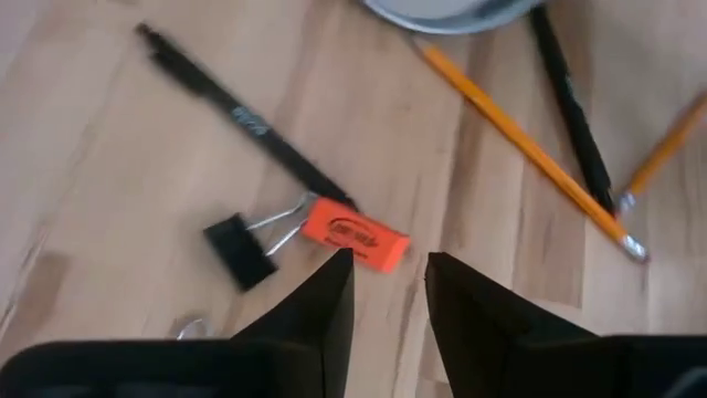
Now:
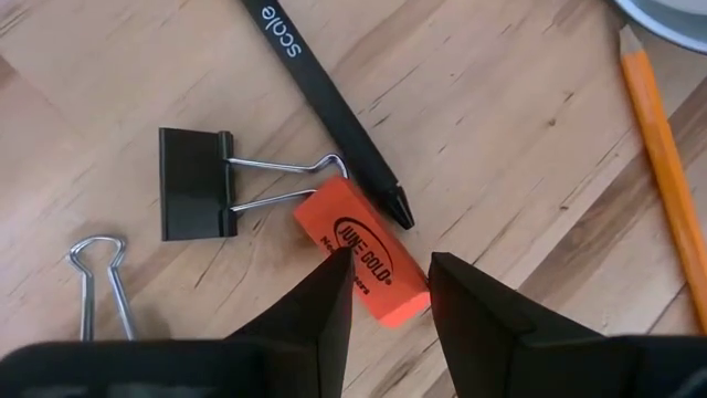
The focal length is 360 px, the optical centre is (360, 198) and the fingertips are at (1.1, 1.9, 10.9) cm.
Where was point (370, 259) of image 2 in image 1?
[359, 235]
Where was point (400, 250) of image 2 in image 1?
[372, 223]
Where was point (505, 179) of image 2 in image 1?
[402, 154]
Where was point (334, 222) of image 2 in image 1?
[327, 226]
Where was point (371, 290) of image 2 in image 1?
[368, 254]
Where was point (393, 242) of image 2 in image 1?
[367, 220]
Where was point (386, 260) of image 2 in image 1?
[368, 232]
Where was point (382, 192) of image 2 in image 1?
[343, 200]
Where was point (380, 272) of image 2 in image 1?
[368, 241]
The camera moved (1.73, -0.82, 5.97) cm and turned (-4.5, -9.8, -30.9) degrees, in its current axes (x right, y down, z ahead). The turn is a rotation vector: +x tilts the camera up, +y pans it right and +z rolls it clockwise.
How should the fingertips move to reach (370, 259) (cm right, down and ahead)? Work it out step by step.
In image 1: (359, 235)
Lens distortion: small
Without the rotation = (359, 235) rotated by (4.5, 9.8, 30.9) degrees = (406, 219)
Parallax in y = 219 − 259 = -40 px
Pixels from centre = 219 − 198 = 21 px
Depth = (focal length × move down − pixels from centre × move ahead) ÷ parallax = (360 × (-0.82) − 21 × 5.97) ÷ (-40) = (-295.2 − 125.37) ÷ (-40) = -420.57 ÷ (-40) = 10.5 cm
Right of the camera = (x − centre x) × depth ÷ focal length = (370 − 360) × 10.5 ÷ 360 = 0.3 cm
Down from the camera = (y − centre y) × depth ÷ focal length = (259 − 198) × 10.5 ÷ 360 = 1.8 cm
Offset = (right, down, depth) − fingertips = (0.3, 1.8, 10.5) − (1.1, 1.9, 10.9) = (-0.8, -0.1, -0.4) cm
Between the fingers? yes
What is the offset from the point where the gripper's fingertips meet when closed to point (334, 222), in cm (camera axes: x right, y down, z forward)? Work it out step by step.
In image 1: (327, 226)
Lens distortion: small
Without the rotation = (327, 226) rotated by (4.5, 9.8, 30.9) degrees = (384, 194)
Parallax in x = 384 − 334 = 50 px
Pixels from centre = 384 − 360 = 24 px
Depth = (focal length × move right − pixels from centre × move ahead) ÷ parallax = (360 × 1.73 − 24 × 5.97) ÷ 50 = (622.8 − 143.28) ÷ 50 = 479.52 ÷ 50 = 9.6 cm
Right of the camera = (x − centre x) × depth ÷ focal length = (334 − 360) × 9.6 ÷ 360 = -0.7 cm
Down from the camera = (y − centre y) × depth ÷ focal length = (222 − 198) × 9.6 ÷ 360 = 0.6 cm
Offset = (right, down, depth) − fingertips = (-0.7, 0.6, 9.6) − (1.1, 1.9, 10.9) = (-1.8, -1.3, -1.3) cm
Between the fingers? maybe
